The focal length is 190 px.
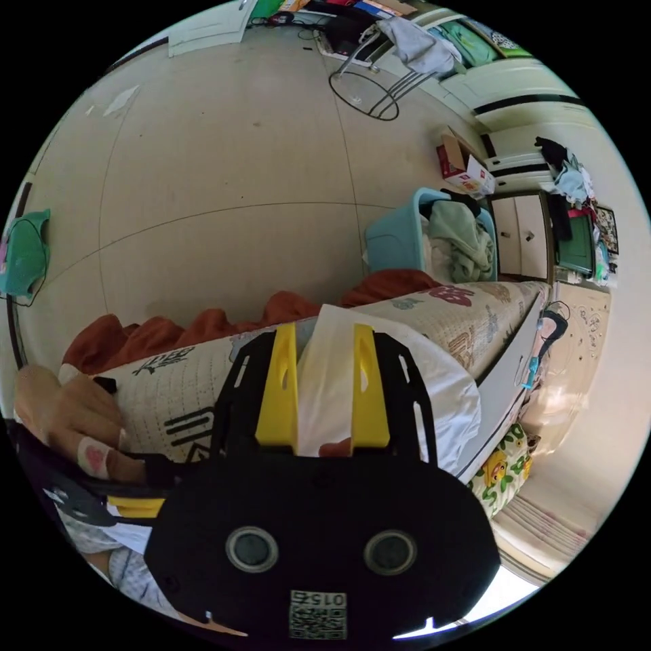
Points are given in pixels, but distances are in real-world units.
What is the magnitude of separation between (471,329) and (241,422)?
31.0cm

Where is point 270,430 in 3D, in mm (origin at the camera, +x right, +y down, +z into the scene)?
(-20, 36, 61)

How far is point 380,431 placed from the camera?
6.1 cm

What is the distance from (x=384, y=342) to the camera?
0.322ft

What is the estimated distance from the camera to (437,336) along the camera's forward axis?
0.20m

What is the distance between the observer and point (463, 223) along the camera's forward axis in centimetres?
41.0

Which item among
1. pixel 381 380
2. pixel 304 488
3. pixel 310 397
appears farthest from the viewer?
pixel 310 397

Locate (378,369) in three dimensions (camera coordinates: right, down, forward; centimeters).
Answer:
(2.3, 1.8, 8.4)

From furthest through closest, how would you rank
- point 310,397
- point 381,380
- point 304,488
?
point 310,397, point 381,380, point 304,488

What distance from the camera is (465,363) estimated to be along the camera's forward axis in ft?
0.77

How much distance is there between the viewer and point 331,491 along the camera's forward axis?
4.0 centimetres

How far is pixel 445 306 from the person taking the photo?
23.8cm

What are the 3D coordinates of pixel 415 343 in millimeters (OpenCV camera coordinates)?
(90, 14, 181)

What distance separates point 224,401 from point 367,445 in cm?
6.0

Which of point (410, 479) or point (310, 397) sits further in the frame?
point (310, 397)

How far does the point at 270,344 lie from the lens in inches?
3.78

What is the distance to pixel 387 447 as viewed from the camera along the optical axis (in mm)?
57

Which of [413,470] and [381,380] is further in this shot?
[381,380]

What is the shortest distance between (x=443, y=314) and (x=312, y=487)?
25.0cm

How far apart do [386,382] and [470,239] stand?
577mm

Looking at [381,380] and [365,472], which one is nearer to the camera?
[365,472]

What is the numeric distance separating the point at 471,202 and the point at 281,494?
0.79 m

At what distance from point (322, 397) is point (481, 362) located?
0.29m
